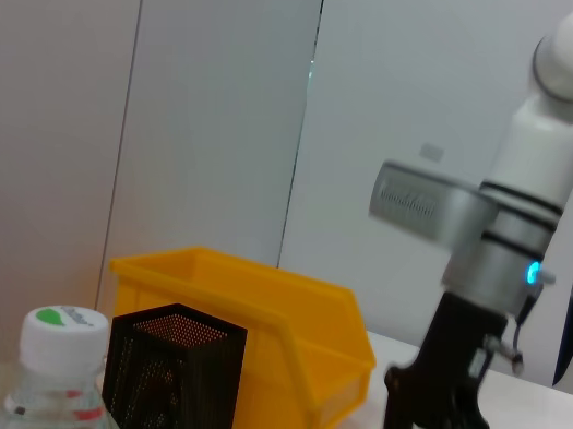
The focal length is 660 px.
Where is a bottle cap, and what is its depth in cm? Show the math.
Pixel: (64, 338)
Endpoints: (21, 341), (106, 341)
Size in the image = 106 - 21 = 85 px
Actual size: about 3.1 cm
Depth = focal length * actual size / size in the image = 660 * 3.1 / 85 = 24.1 cm
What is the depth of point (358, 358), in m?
0.621
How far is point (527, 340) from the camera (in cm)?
88.2
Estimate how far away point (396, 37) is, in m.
0.934
